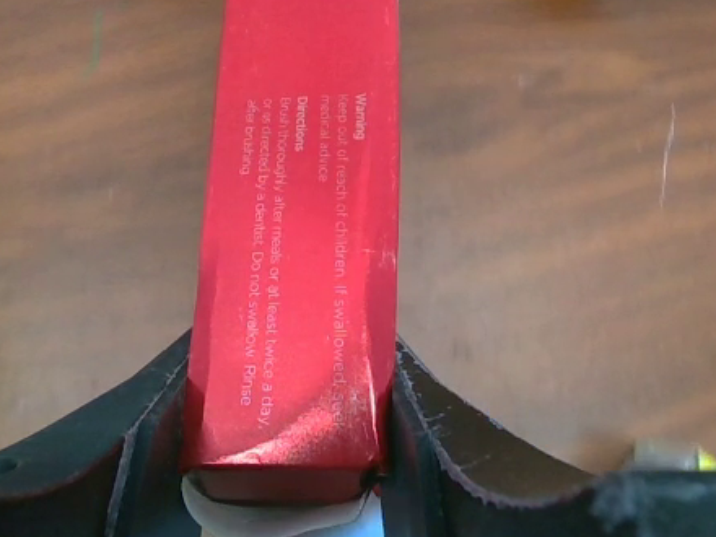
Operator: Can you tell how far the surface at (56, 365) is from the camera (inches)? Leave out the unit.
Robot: 8.6
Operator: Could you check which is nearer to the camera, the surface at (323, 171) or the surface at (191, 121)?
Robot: surface at (323, 171)
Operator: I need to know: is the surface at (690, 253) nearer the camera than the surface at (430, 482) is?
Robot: no
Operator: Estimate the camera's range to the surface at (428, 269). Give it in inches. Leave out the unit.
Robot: 9.5
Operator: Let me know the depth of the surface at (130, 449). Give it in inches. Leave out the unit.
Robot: 3.4
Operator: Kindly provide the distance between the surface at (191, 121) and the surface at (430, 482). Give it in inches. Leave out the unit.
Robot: 7.7
